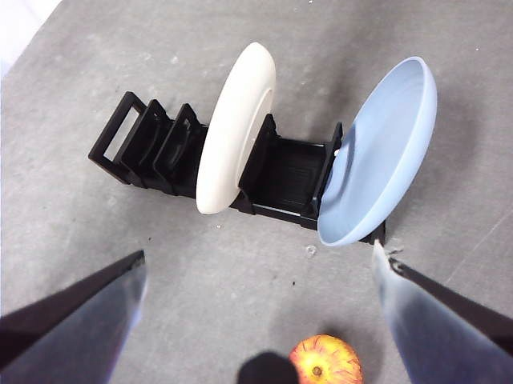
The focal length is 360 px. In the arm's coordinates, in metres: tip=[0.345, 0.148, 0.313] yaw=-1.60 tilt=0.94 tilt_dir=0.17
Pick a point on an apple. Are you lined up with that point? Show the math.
Apple: at (324, 361)
Going straight down, the gripper lands at: (325, 349)
Gap right in the image ~ -0.003 m
Gap up in the image ~ -0.009 m
Image right, in the arm's axes = (cos(yaw), sin(yaw)) = (cos(-1.60), sin(-1.60)) = (-0.029, -1.000)
Image up, in the arm's axes = (-sin(yaw), cos(yaw)) = (1.000, -0.029)
Move = gap right * image right + gap up * image up = -0.003 * (-0.029, -1.000) + (-0.009) * (1.000, -0.029) = (-0.009, 0.003) m
New position = tip + move = (0.345, 0.148) + (-0.009, 0.003) = (0.336, 0.151) m
Distance to move = sqrt((-0.009)**2 + 0.003**2) = 0.009 m
Lined up (within 0.02 m)? 0.009 < 0.02, so yes
